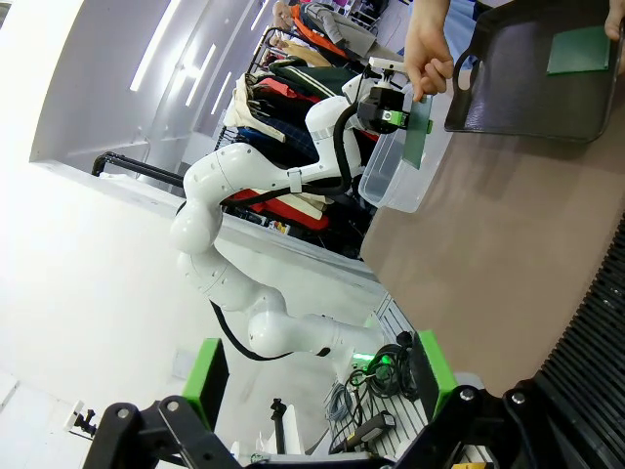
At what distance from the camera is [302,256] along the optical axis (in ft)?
7.125

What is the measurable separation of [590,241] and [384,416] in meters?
0.650

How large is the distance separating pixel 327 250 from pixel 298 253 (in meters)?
0.383

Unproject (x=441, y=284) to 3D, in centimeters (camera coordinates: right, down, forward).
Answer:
(24.5, 8.1, 63.9)

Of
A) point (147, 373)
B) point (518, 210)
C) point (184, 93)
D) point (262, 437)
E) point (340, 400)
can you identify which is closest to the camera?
point (518, 210)

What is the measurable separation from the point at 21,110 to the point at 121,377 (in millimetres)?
1934

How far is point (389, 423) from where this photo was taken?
78.1 centimetres

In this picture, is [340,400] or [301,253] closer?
[340,400]

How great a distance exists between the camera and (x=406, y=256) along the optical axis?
2.628ft

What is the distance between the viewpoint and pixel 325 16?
276.6cm

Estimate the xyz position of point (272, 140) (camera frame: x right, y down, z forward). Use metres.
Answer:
(-0.228, -0.574, 1.925)

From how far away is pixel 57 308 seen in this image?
1.942 meters

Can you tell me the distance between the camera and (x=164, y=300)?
2.008 metres

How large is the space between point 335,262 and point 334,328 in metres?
1.367

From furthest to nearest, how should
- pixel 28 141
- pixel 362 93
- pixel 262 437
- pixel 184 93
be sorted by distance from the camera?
1. pixel 184 93
2. pixel 28 141
3. pixel 262 437
4. pixel 362 93

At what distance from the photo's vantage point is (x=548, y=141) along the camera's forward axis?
1.541ft

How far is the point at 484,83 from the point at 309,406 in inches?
91.89

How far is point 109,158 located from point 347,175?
1905mm

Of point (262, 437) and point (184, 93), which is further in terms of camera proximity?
point (184, 93)

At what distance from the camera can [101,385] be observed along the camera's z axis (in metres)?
2.168

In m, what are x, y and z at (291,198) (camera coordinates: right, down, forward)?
(-0.128, -0.254, 2.059)

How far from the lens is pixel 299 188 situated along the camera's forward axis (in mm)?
741

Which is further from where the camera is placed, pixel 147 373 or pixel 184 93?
pixel 184 93
